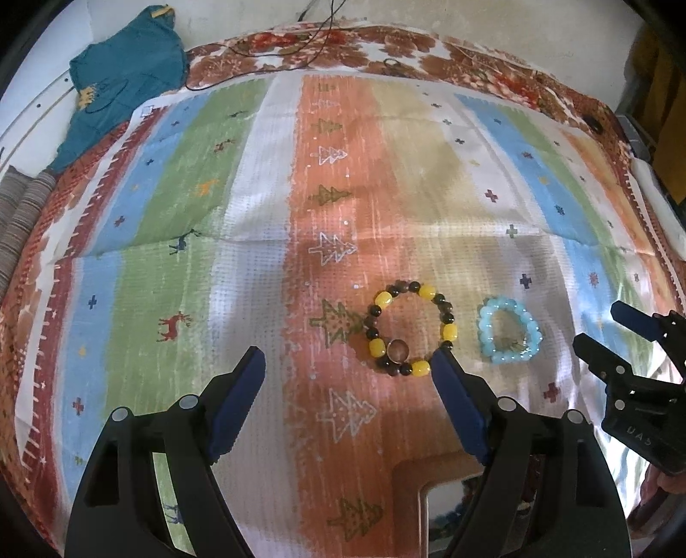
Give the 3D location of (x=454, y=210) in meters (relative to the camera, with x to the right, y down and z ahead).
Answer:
(0.113, -0.077, 0.256)

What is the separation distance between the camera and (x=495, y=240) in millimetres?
243

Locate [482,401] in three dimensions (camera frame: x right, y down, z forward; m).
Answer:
(0.045, 0.040, 0.074)

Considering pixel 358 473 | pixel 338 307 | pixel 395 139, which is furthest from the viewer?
pixel 395 139

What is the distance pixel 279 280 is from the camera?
212 mm

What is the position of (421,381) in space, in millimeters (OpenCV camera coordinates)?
(57, 75, 187)

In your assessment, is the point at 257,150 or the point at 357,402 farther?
the point at 257,150

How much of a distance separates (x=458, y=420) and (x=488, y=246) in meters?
0.208

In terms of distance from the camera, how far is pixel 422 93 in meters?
0.399

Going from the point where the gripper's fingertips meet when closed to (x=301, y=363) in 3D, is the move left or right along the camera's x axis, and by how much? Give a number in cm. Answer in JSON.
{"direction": "left", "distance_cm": 3.3}

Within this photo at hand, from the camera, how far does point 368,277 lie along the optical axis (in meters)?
0.222

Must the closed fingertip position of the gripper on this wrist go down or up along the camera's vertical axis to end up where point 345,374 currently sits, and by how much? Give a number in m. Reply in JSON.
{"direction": "down", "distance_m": 0.031}

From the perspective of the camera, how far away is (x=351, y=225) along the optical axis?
0.797 ft

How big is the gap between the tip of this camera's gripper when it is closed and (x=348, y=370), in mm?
62

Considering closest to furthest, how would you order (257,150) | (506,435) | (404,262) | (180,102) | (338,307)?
(506,435), (338,307), (404,262), (257,150), (180,102)

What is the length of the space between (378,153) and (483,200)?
0.138 m

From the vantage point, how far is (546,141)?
39.4 centimetres

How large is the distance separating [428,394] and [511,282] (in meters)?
0.139

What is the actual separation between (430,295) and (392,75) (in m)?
0.513

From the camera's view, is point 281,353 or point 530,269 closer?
point 281,353

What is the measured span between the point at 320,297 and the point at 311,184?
0.420 ft

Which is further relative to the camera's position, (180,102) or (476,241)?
(180,102)

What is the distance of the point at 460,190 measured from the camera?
271mm

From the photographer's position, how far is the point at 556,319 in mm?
208

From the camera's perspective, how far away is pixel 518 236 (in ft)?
0.805

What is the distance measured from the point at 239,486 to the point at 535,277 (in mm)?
326

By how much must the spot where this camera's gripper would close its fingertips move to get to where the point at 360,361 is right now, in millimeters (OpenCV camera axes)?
(10, 23, 59)
